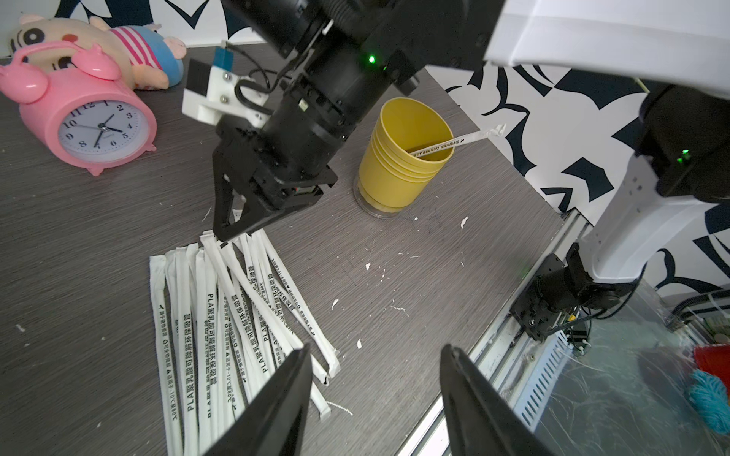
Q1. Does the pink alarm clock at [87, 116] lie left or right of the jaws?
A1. Left

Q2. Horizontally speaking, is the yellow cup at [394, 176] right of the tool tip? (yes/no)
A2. Yes

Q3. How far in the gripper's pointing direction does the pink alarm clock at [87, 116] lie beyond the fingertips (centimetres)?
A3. 24.2 centimetres

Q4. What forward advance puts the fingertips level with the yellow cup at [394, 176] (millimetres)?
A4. 284 millimetres

